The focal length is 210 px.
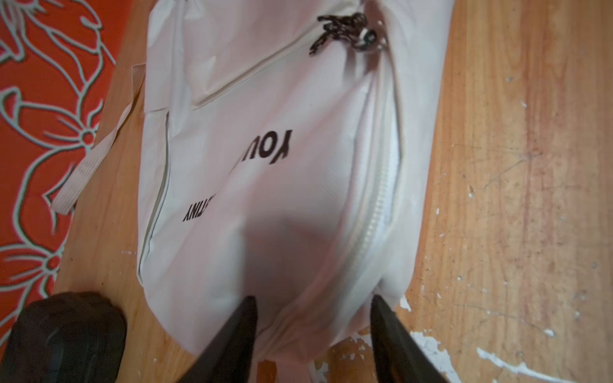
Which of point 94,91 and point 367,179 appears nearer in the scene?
point 367,179

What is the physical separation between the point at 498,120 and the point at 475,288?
106 millimetres

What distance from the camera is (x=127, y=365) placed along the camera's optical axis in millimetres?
269

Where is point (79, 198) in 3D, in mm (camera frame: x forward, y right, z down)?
(412, -446, 27)

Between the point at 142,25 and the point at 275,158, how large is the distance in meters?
0.52

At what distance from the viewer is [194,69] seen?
0.24 meters

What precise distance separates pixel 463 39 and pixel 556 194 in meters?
0.12

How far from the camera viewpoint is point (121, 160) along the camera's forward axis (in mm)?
365

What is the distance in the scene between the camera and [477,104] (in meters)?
0.15

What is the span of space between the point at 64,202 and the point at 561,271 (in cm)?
68.8

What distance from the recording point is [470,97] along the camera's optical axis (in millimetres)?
157

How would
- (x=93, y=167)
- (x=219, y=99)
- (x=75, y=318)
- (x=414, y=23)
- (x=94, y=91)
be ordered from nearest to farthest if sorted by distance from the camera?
(x=414, y=23)
(x=219, y=99)
(x=75, y=318)
(x=93, y=167)
(x=94, y=91)

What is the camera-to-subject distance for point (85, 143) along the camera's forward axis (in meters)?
0.44

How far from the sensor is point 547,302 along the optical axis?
0.12 metres

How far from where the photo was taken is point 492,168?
14.4 cm

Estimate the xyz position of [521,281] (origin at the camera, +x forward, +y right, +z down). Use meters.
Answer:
(0.129, 0.126, 0.055)

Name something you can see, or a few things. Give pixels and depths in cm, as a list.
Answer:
- white zipper [374,205]: 8.0 cm

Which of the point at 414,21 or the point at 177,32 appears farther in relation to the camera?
the point at 177,32
